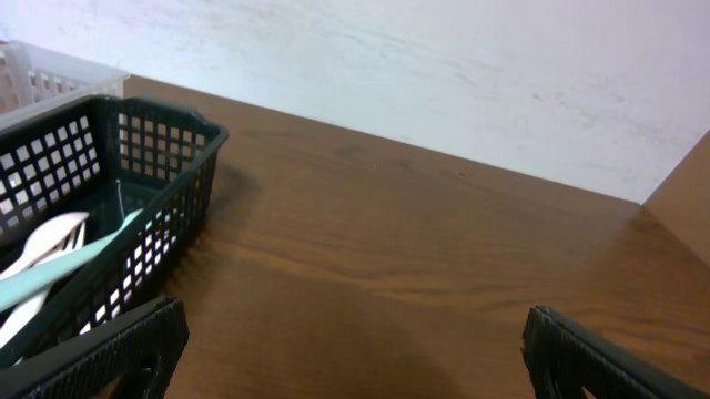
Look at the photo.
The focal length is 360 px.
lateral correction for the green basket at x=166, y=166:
left
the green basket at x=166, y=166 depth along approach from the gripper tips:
250mm
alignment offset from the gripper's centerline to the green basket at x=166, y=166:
178mm left / 43mm down
